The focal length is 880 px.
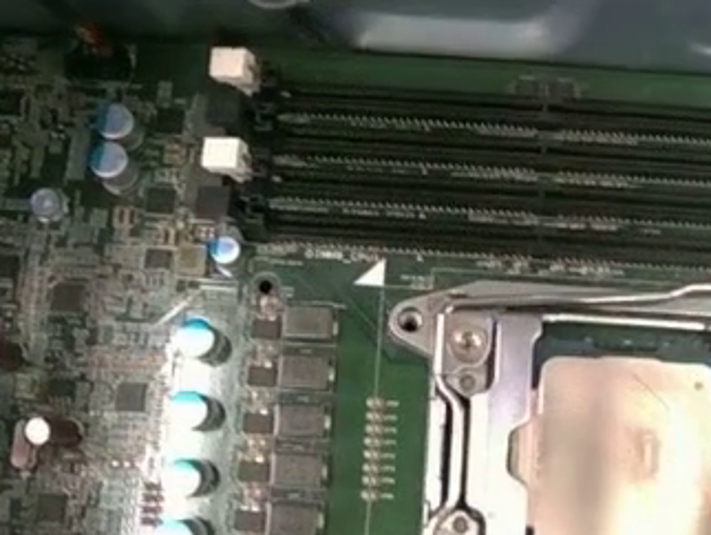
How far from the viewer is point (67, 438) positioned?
0.606ft

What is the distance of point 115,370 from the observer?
0.193 m

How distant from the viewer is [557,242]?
0.191 meters

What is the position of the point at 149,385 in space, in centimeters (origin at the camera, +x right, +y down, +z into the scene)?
(-4.4, 2.6, 19.2)

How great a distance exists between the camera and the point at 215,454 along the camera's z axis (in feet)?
0.614

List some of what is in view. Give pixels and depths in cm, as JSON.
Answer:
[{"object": "silvery frame cover", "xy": [467, 447], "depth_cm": 18.0}, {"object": "pale square cpu", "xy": [632, 447], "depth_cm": 17.5}]

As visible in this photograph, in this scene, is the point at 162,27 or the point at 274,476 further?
the point at 162,27

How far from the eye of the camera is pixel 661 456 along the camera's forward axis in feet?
0.570

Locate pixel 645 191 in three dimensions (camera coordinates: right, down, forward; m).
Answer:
(0.065, -0.017, 0.193)

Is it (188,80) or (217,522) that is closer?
(217,522)

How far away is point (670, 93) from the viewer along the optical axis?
7.85 inches

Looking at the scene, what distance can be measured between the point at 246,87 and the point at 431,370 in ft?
0.236

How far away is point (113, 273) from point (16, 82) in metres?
0.051

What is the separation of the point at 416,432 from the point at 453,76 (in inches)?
3.22

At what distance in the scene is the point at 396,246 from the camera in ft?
0.638

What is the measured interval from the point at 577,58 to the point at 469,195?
1.70 inches

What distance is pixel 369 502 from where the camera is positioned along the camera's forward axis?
0.183m
